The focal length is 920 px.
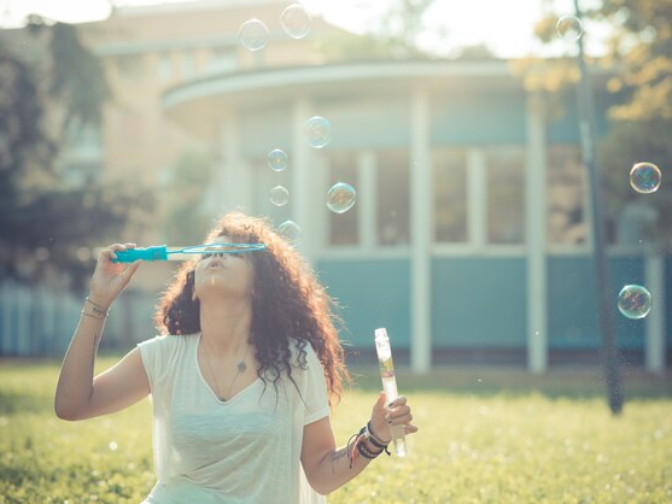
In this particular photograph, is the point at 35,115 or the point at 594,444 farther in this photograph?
the point at 35,115

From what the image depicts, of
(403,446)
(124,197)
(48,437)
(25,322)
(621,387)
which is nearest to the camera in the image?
(403,446)

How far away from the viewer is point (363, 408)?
8.57 meters

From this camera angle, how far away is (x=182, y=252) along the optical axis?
3.15 metres

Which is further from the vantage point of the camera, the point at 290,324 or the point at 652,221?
the point at 652,221

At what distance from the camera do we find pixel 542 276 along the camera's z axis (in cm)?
1263

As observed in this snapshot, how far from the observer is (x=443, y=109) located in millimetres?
12930

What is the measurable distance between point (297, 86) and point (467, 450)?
765 cm

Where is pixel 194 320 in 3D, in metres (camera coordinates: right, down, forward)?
(-0.52, 0.25, 3.37)

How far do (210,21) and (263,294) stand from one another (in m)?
32.6

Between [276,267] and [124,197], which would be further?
[124,197]

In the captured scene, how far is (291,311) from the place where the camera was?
336 centimetres

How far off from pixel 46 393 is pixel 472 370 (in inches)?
229

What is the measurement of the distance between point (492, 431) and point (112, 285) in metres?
4.78

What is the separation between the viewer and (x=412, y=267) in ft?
42.6

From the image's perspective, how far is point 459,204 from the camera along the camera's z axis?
43.8ft

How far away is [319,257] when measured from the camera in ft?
45.1

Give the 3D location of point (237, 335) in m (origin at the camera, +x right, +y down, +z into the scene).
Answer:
(-0.35, 0.30, 3.27)

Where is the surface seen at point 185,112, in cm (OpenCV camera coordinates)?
(-237, -219, 1449)

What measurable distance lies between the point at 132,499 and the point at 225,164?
993cm

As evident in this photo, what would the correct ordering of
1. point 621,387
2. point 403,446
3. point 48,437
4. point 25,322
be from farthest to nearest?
1. point 25,322
2. point 621,387
3. point 48,437
4. point 403,446

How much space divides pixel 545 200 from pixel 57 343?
12214 mm

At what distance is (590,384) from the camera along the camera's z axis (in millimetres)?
11675
